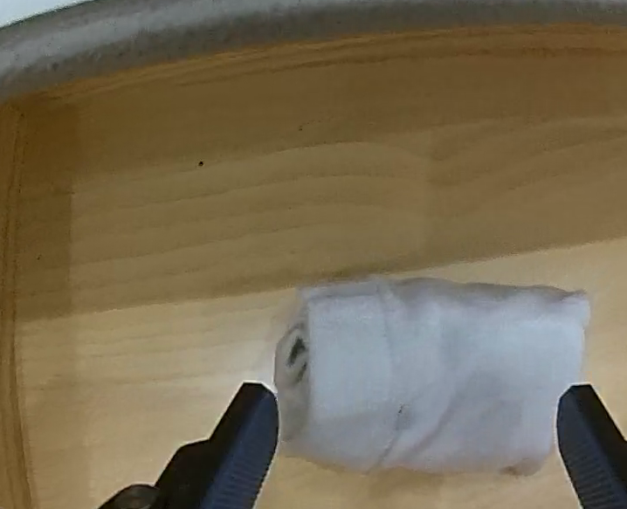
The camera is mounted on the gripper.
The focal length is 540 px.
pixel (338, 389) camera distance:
131 millimeters.
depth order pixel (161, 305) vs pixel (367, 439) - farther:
Pixel (161, 305).
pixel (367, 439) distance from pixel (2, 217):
169 millimeters.
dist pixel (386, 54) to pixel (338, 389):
150 millimeters.
